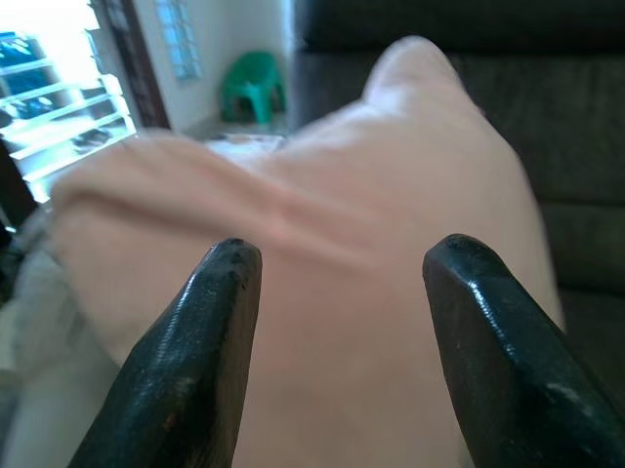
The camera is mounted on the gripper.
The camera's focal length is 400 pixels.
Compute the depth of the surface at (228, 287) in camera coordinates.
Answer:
7.1 centimetres
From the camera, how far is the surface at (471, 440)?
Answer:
7.5 centimetres
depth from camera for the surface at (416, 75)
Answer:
36.7 centimetres
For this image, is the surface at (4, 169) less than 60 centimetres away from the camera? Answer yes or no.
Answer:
no
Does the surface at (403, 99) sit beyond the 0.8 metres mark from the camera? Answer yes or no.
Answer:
no
